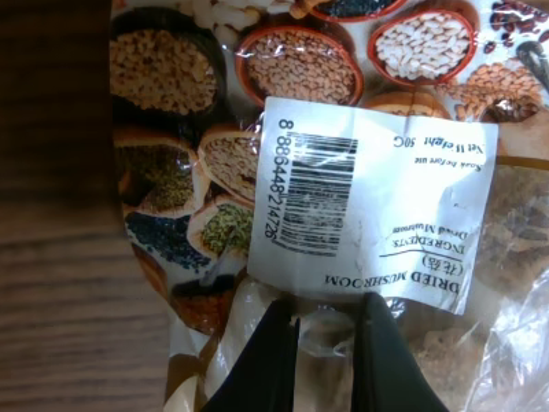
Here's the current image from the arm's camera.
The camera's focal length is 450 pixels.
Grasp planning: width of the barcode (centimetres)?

1.1 centimetres

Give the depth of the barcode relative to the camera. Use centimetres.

8.0 centimetres

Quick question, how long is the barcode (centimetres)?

2.2 centimetres

